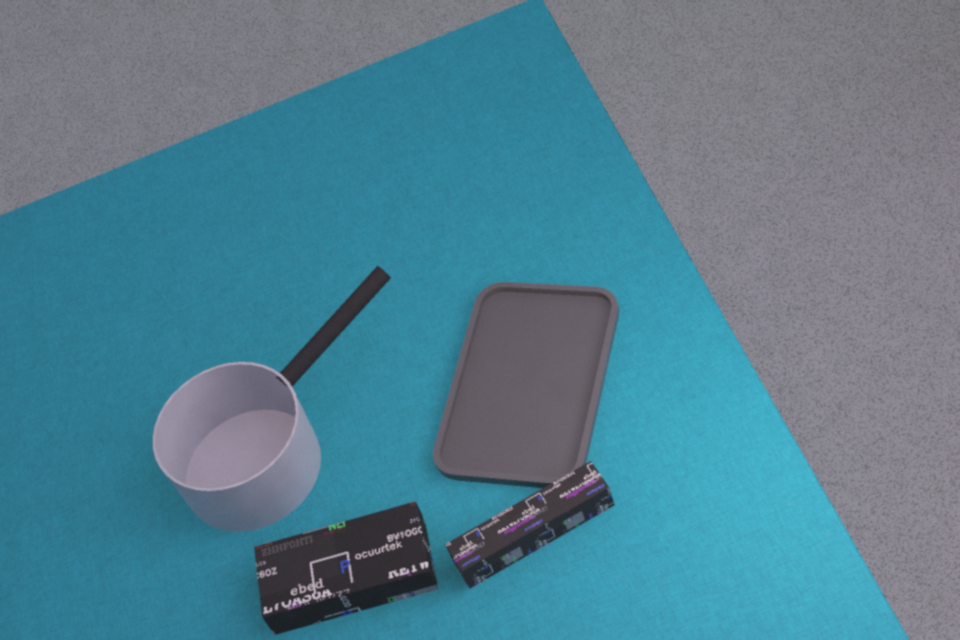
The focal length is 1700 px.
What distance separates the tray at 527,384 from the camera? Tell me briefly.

1.95 metres or so.

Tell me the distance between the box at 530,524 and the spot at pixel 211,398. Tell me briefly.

The distance is about 0.43 metres.

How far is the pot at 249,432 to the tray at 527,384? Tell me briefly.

0.33 metres

